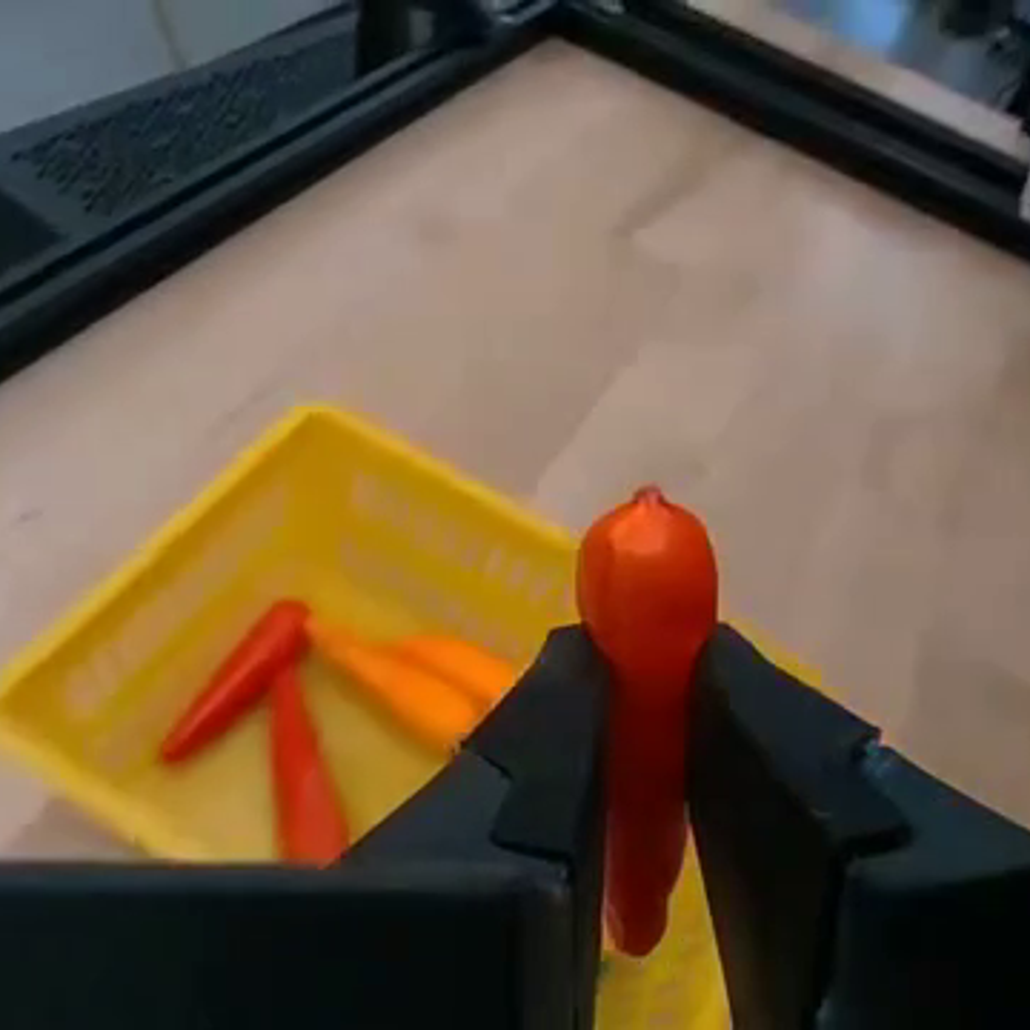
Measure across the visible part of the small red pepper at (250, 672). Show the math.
Physical span ≈ 5.0 cm
Endpoints: (173, 762), (306, 608)
Apparent span = sqrt((306 - 173)^2 + (762 - 608)^2) = 203 px
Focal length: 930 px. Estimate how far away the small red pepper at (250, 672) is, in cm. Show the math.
Depth = focal length * physical span / apparent span = 930 * 5.0 / 203 = 22.9 cm
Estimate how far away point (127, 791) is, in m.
0.220
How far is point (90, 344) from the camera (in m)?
0.310
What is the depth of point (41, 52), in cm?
184.2
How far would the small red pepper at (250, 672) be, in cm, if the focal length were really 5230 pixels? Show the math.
Depth = focal length * physical span / apparent span = 5230 * 5.0 / 203 = 128.8 cm
